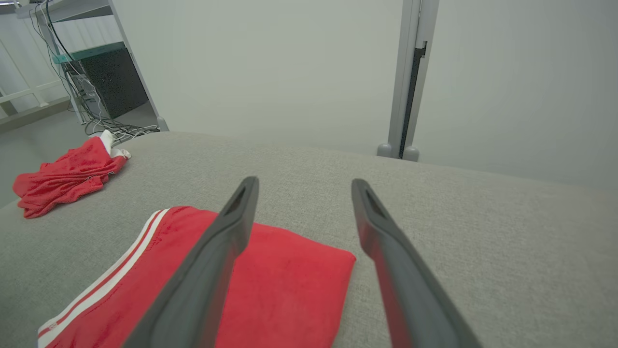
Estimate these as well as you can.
- point-to-point distance the garment at pixel <290, 284>–the point at <308, 14> (cm): 61
- camera-nearest of the garment at pixel <290, 284> and the point at <235, 98>: garment at pixel <290, 284>
- camera-to-point at <517, 13> distance (cm): 42
- the point at <308, 14> depth (cm): 57
